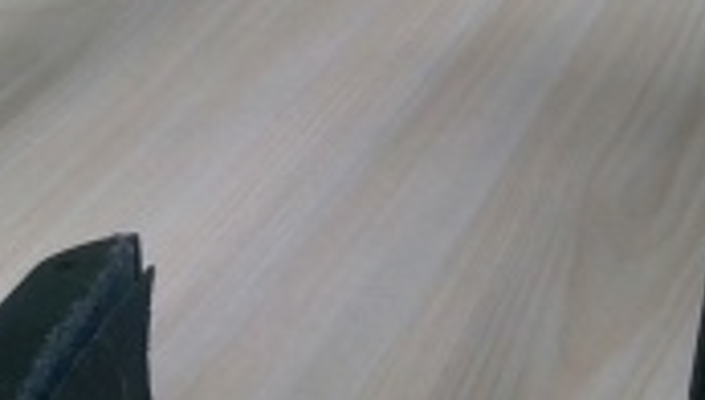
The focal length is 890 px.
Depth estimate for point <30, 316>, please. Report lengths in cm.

Its depth is about 8.0 cm.

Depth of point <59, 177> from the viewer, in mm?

213 mm or so.

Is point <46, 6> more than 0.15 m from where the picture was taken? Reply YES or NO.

YES

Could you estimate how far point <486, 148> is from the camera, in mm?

232 mm.

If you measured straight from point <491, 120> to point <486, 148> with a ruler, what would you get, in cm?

I'd say 1.1 cm.

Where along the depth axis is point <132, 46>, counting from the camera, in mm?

Depth: 248 mm.

